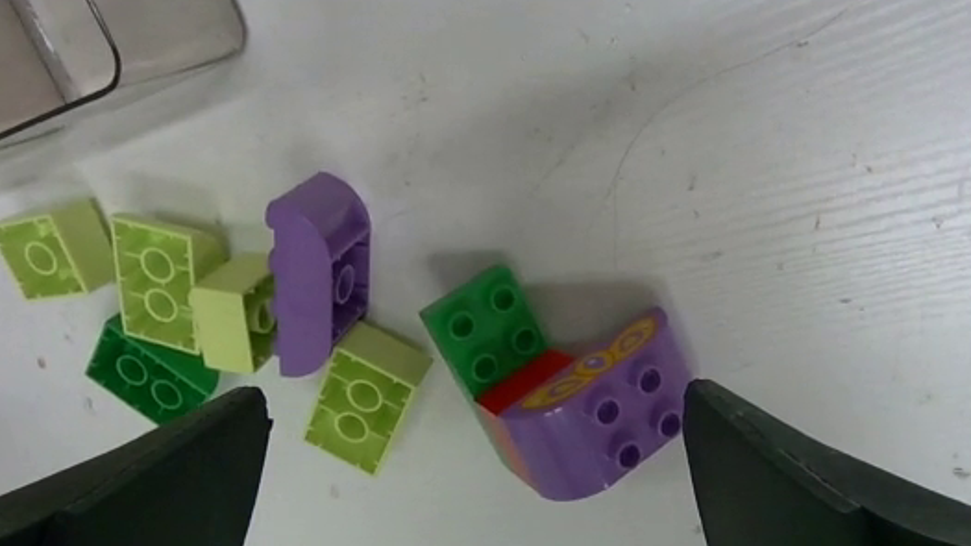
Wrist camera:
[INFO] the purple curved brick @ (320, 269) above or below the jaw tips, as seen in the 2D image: above
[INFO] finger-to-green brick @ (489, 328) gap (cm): 8.6
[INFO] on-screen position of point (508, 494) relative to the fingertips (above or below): below
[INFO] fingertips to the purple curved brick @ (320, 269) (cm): 9.4
